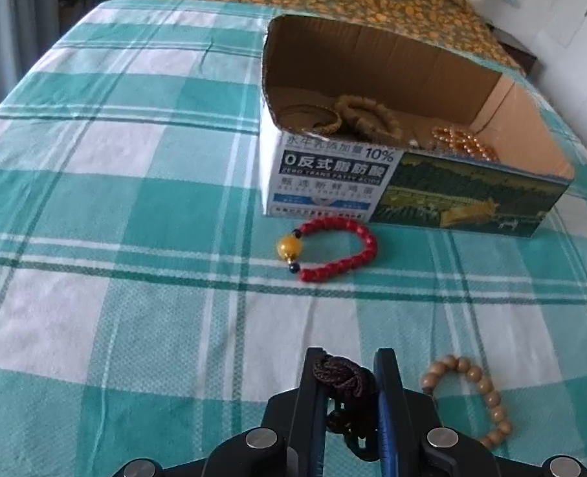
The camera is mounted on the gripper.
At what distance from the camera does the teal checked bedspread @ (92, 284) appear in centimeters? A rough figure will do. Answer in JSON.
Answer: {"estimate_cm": 24}
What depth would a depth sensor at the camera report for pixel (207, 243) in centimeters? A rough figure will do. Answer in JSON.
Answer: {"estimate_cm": 28}
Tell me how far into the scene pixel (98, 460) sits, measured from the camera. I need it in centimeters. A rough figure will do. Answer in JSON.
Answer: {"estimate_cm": 17}
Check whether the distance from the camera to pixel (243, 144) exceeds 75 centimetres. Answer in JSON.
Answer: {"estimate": false}
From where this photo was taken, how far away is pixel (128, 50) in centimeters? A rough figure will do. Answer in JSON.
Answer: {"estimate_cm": 45}
